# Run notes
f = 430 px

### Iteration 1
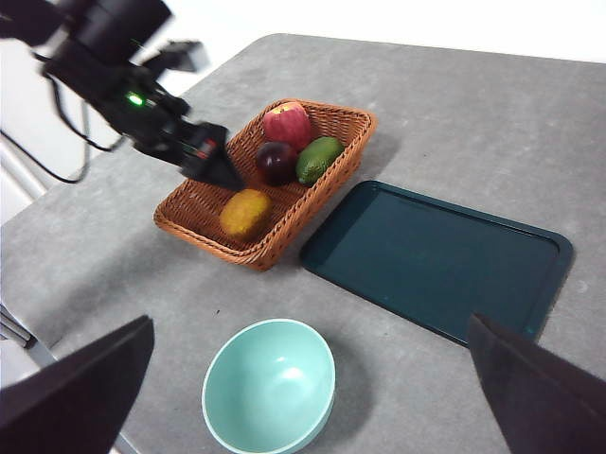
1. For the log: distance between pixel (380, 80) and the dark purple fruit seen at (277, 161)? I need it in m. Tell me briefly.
My estimate is 0.310 meters.
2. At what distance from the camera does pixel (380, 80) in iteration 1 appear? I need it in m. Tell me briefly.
That's 0.768 meters.

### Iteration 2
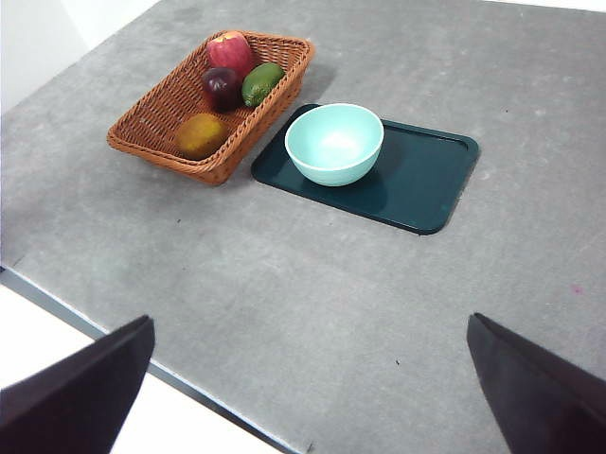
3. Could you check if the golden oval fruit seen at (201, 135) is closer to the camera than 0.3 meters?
No
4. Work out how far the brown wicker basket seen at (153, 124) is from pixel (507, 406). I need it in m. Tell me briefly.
roughly 0.629 meters
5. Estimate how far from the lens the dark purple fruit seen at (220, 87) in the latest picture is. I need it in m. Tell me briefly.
Looks like 0.621 meters.
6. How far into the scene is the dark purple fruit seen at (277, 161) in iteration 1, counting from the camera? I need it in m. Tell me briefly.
About 0.577 meters from the camera.
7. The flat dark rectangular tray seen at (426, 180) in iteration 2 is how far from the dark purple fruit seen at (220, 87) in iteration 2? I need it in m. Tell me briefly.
Straight line: 0.325 meters.
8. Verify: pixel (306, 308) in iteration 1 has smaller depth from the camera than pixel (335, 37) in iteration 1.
Yes
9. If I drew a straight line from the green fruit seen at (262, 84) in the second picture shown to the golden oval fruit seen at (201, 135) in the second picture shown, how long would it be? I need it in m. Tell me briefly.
Roughly 0.122 meters.
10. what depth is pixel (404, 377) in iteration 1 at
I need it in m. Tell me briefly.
Roughly 0.401 meters.
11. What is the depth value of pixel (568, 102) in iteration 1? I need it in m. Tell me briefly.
Its depth is about 0.608 meters.
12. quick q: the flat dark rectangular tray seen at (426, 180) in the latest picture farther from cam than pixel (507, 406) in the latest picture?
Yes
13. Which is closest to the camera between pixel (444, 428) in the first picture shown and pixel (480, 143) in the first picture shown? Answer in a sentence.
It looks like pixel (444, 428) in the first picture shown is nearer.
